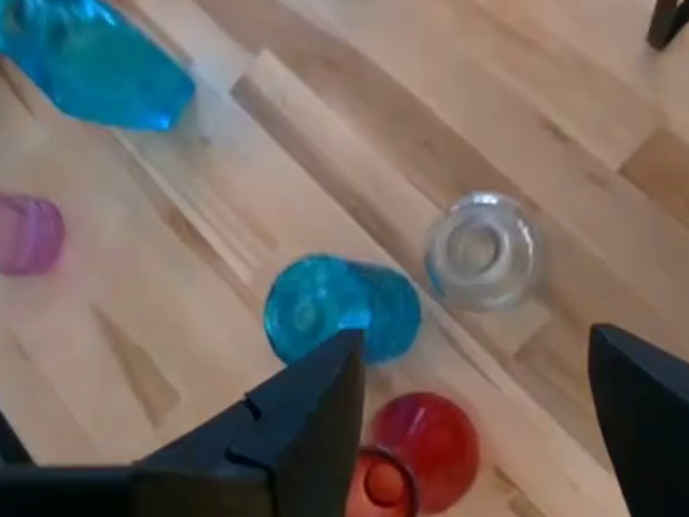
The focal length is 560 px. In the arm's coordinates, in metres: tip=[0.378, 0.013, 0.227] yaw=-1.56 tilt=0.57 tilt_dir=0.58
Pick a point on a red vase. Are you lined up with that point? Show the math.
Red vase: at (405, 485)
Where the gripper would land: (574, 326)
Error right in the picture ≈ -0.067 m
Error up in the picture ≈ -0.069 m
Picture right, in the arm's axes = (cos(yaw), sin(yaw)) = (cos(-1.56), sin(-1.56)) = (0.011, -1.000)
Picture up, in the arm's axes = (-sin(yaw), cos(yaw)) = (1.000, 0.011)
Move = error right × picture right + error up × picture up = -0.067 × (0.011, -1.000) + (-0.069) × (1.000, 0.011) = (-0.070, 0.066) m
New position = tip + move = (0.378, 0.013) + (-0.070, 0.066) = (0.308, 0.079) m
Length of the move = √((-0.070)² + 0.066²) = 0.096 m
Lined up (within 0.02 m)? 0.096 ≥ 0.02, so no
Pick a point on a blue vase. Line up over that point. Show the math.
Blue vase: at (333, 293)
Where the gripper would land: (574, 326)
Error right in the picture ≈ -0.108 m
Error up in the picture ≈ 0.016 m
Picture right, in the arm's axes = (cos(yaw), sin(yaw)) = (cos(-1.56), sin(-1.56)) = (0.011, -1.000)
Picture up, in the arm's axes = (-sin(yaw), cos(yaw)) = (1.000, 0.011)
Move = error right × picture right + error up × picture up = -0.108 × (0.011, -1.000) + 0.016 × (1.000, 0.011) = (0.015, 0.108) m
New position = tip + move = (0.378, 0.013) + (0.015, 0.108) = (0.393, 0.121) m
Length of the move = √(0.015² + 0.108²) = 0.109 m
Lined up before moving (within 0.02 m)? 0.109 ≥ 0.02, so no
